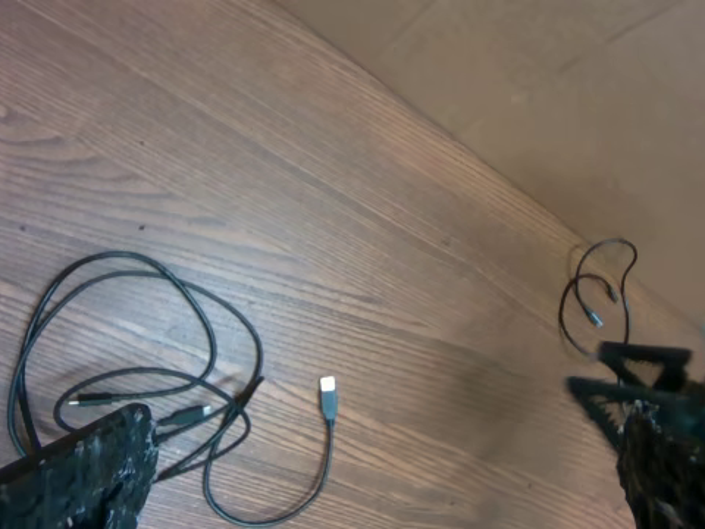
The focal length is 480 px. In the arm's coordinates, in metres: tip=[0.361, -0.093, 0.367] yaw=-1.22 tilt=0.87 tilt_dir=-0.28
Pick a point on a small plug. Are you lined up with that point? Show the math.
Small plug: at (326, 382)
Where the gripper would land if lowered straight down: (135, 377)
Offset right in the image ≈ 0.176 m
Offset up in the image ≈ -0.005 m
Image right, in the arm's axes = (cos(yaw), sin(yaw)) = (cos(-1.22), sin(-1.22)) = (0.344, -0.939)
Image up, in the arm's axes = (-sin(yaw), cos(yaw)) = (0.939, 0.344)
Move = offset right * image right + offset up * image up = 0.176 * (0.344, -0.939) + (-0.005) * (0.939, 0.344) = (0.056, -0.167) m
Target = tip + move = (0.361, -0.093) + (0.056, -0.167) = (0.417, -0.260) m
Distance to move = sqrt(0.056^2 + (-0.167)^2) = 0.176 m
Lined up (within 0.02 m)? 0.176 >= 0.02, so no
